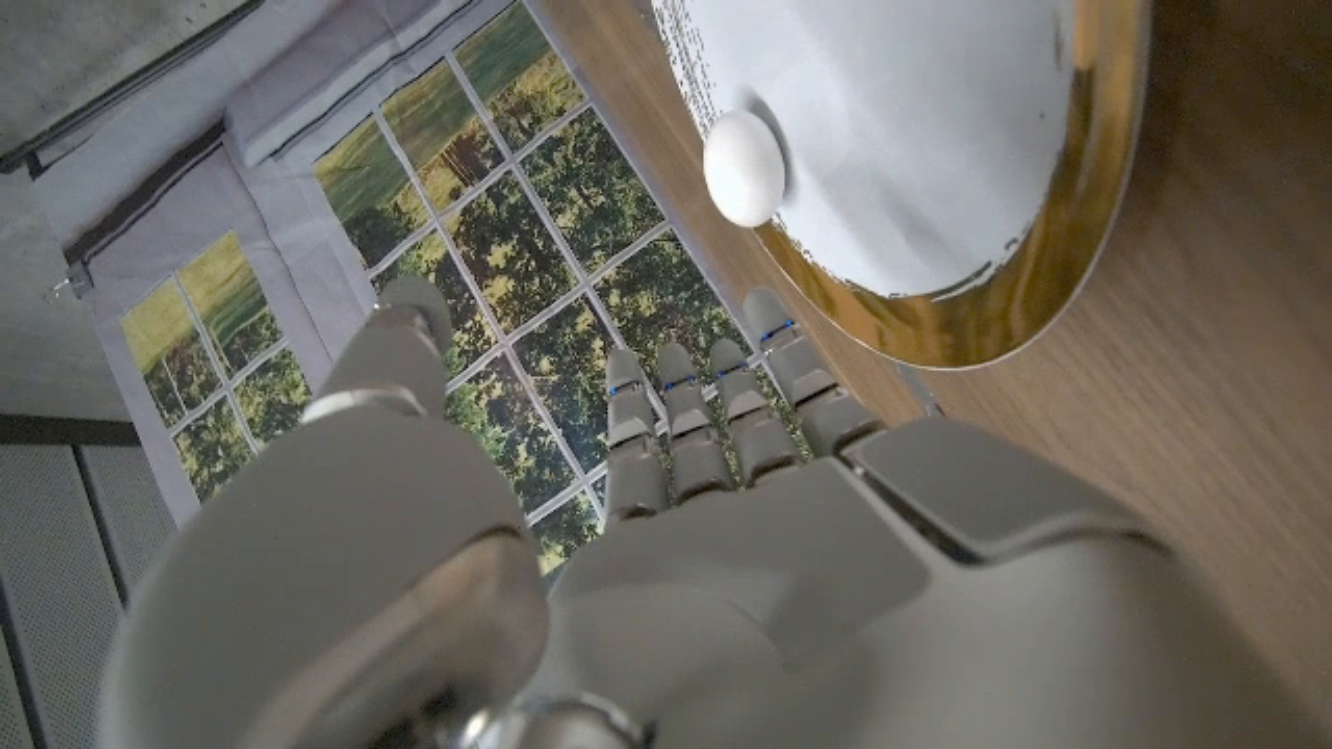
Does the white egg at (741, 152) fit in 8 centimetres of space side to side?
yes

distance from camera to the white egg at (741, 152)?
Maybe 25.2 centimetres.

